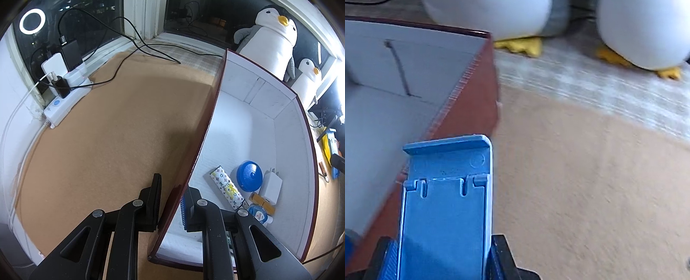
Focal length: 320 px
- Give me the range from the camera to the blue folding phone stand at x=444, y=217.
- 4.3 inches
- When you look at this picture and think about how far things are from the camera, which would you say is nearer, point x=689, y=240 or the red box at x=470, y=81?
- the red box at x=470, y=81
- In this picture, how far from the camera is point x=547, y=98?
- 12.7 inches
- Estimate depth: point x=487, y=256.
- 4.1 inches
